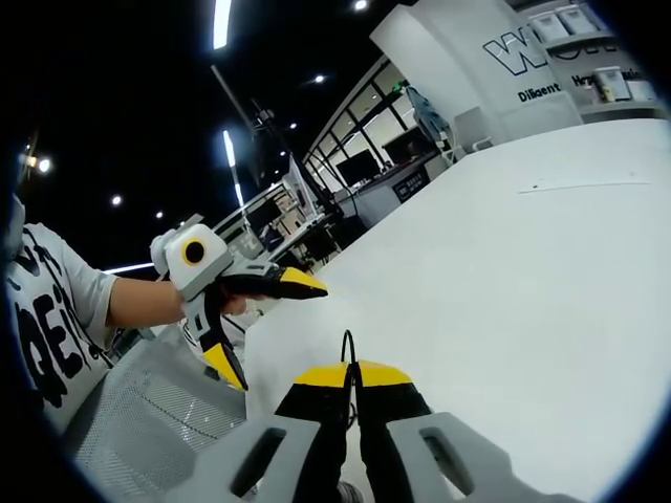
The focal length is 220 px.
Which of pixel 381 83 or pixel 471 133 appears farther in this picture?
pixel 381 83

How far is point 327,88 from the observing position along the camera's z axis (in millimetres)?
2959

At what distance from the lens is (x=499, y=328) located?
0.152 metres

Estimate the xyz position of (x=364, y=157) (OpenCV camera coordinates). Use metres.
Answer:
(0.223, -1.242, 2.573)

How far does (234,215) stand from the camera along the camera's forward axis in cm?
441.9

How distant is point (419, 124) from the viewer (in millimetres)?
1970

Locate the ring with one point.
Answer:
(346, 351)

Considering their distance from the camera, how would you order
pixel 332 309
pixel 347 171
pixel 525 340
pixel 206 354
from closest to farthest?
pixel 525 340 → pixel 206 354 → pixel 332 309 → pixel 347 171

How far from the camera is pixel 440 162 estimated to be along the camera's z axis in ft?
6.676

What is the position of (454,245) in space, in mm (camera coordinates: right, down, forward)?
(169, -18, 318)

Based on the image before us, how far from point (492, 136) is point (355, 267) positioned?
6.774 feet

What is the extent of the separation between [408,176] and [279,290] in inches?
82.10

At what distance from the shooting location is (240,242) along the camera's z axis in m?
4.355

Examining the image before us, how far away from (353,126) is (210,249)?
429.2cm

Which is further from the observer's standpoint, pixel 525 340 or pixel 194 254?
pixel 194 254

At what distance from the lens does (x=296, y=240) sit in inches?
28.80

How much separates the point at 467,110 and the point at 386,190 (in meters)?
1.201

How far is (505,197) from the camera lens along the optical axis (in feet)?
1.092
